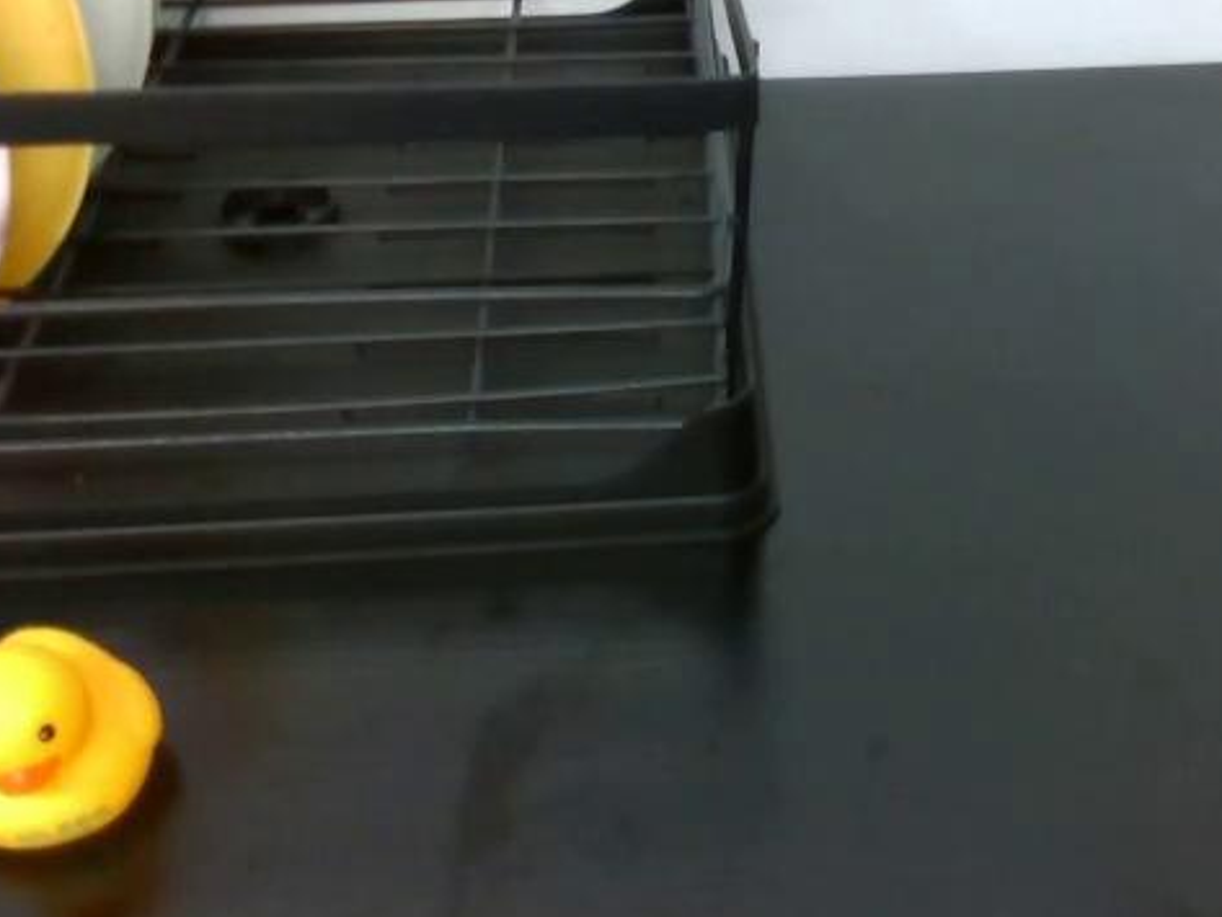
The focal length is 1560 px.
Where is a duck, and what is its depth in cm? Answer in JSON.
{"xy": [68, 716], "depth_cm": 34.4}
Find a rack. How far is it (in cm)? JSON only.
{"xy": [396, 290], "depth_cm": 52.4}
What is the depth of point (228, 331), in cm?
50.3
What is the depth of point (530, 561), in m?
0.437
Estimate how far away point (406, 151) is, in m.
0.595
